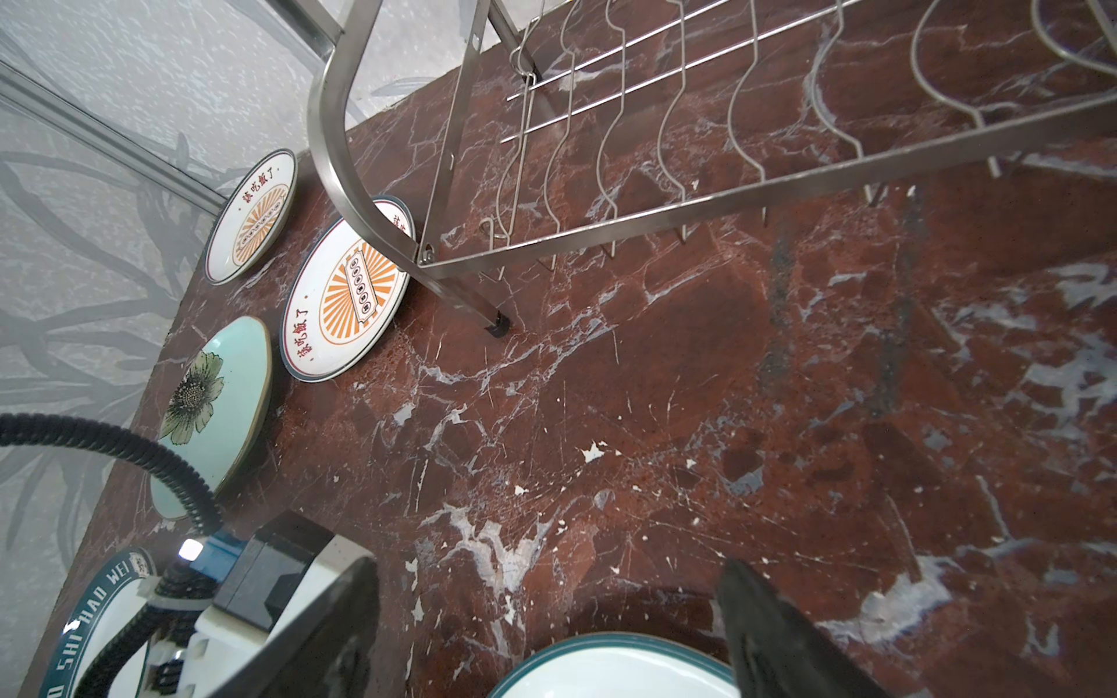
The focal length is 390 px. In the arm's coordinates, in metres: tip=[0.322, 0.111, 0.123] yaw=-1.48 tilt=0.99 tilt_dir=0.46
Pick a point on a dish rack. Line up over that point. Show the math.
Dish rack: pixel (339, 35)
Going straight down, the gripper lands at: (664, 561)
Gap right in the image ≈ -0.088 m
Gap up in the image ≈ 0.209 m
Image right, in the arm's axes = (cos(yaw), sin(yaw)) = (cos(-1.48), sin(-1.48)) = (0.091, -0.996)
Image up, in the arm's axes = (-sin(yaw), cos(yaw)) = (0.996, 0.091)
Move = gap right · image right + gap up · image up = -0.088 · (0.091, -0.996) + 0.209 · (0.996, 0.091) = (0.200, 0.107) m
Goal = tip + move = (0.322, 0.111) + (0.200, 0.107) = (0.522, 0.218) m
Distance to move = √(0.200² + 0.107²) = 0.227 m
Lined up before the move (within 0.02 m)? 0.227 ≥ 0.02, so no
